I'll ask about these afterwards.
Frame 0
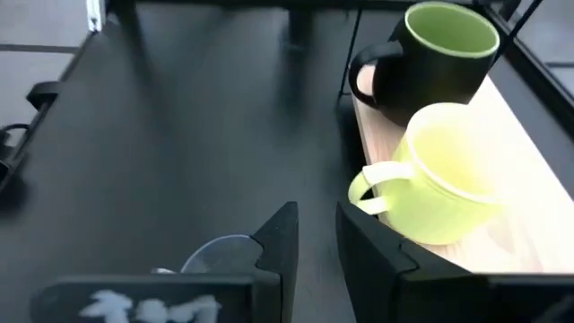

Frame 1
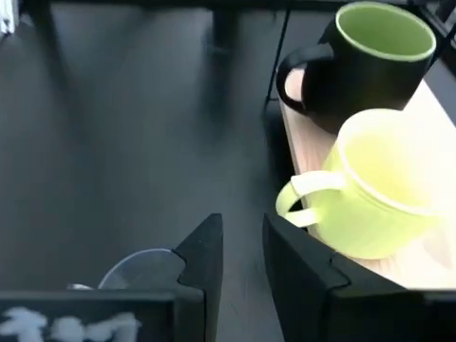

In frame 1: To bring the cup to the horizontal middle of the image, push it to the left.
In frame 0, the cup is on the right.
